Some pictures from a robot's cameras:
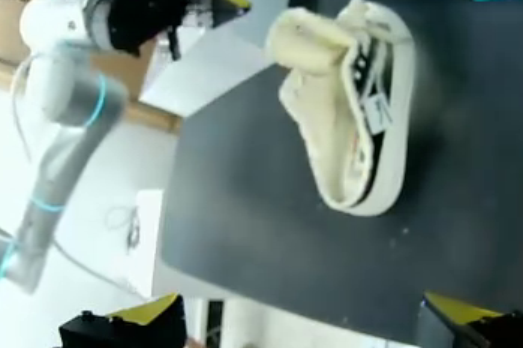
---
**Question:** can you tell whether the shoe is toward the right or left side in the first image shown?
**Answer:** right

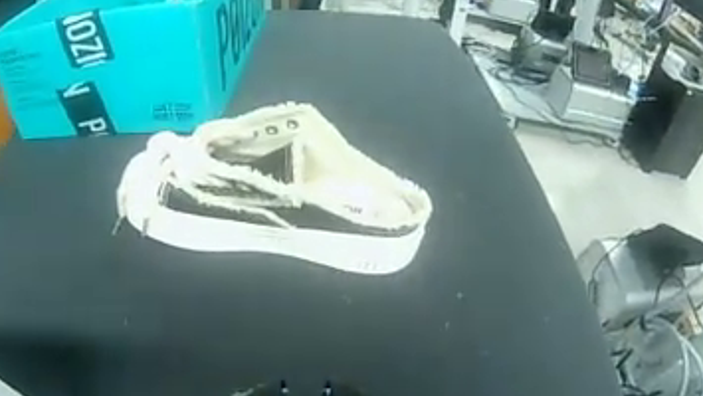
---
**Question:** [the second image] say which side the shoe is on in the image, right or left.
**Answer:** left

